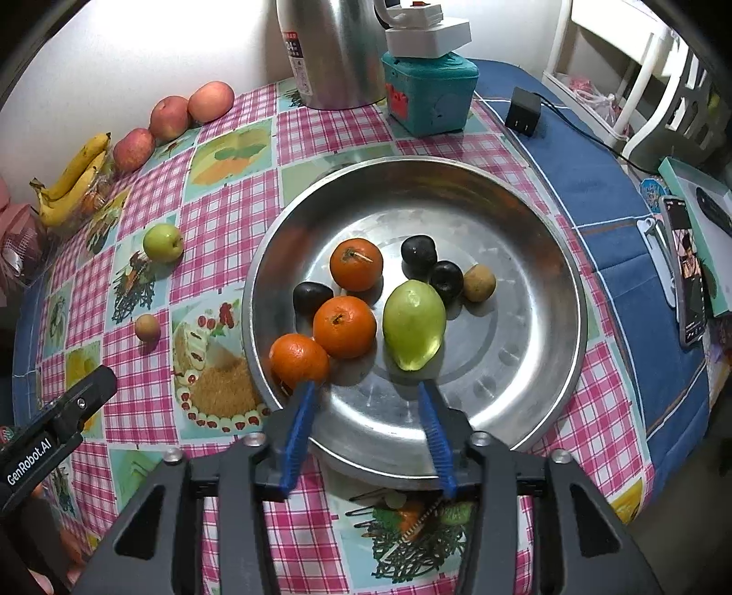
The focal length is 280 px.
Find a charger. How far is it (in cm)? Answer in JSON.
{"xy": [524, 112], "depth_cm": 21.6}
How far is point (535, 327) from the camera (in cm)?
17.4
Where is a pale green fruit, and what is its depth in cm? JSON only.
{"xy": [414, 325], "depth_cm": 15.3}
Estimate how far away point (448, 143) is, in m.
0.242
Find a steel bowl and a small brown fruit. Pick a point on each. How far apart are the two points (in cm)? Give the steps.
Steel bowl: pixel (572, 284), depth ~ 15.4 cm
Small brown fruit: pixel (479, 283), depth ~ 17.1 cm
Offset in the image plane ~ 6.8 cm
Depth offset = 17.1 - 15.4 = 1.7 cm
Total distance = sqrt(offset in the image plane**2 + depth offset**2) = sqrt(6.8**2 + 1.7**2) = 7.0 cm
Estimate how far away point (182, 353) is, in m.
0.198
